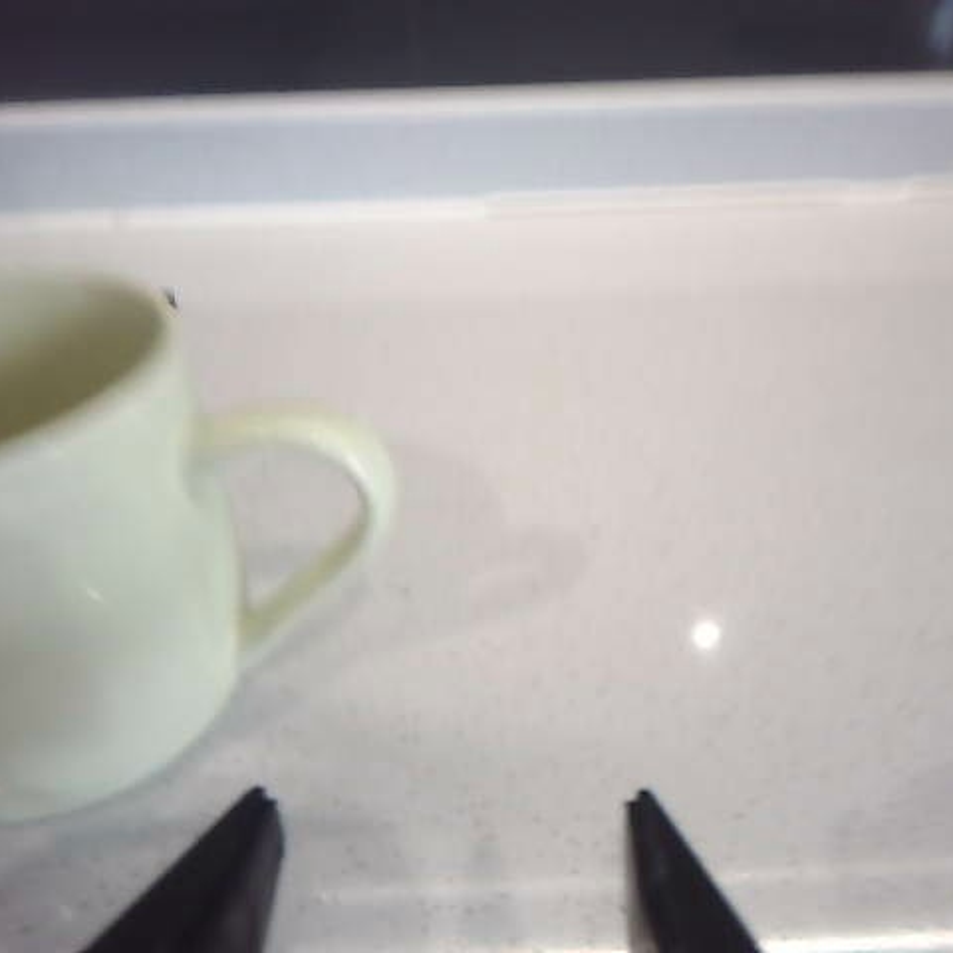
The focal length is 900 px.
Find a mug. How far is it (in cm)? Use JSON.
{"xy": [46, 556], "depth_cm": 14.9}
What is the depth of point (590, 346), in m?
0.353
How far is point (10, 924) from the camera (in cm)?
16.9
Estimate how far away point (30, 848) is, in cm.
18.2
